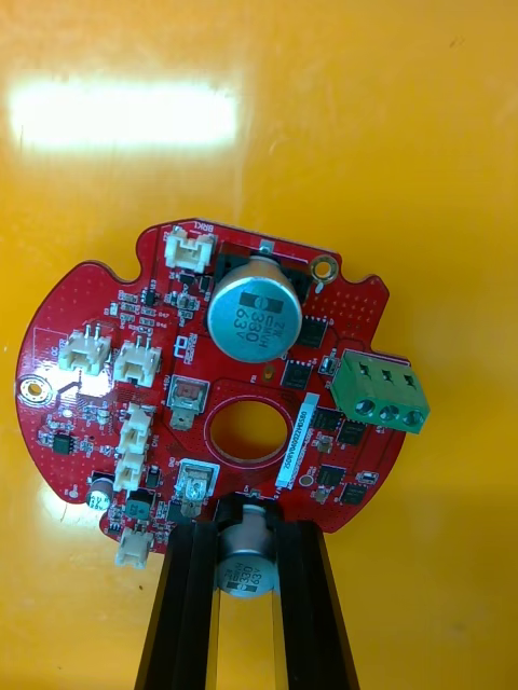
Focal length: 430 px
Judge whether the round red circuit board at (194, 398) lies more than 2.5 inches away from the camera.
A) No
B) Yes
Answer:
B
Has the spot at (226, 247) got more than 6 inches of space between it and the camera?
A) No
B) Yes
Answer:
A
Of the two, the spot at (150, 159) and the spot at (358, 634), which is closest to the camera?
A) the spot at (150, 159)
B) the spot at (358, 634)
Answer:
A
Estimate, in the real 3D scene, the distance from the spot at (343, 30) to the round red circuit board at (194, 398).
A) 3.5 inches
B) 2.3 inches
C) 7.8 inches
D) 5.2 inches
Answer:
A
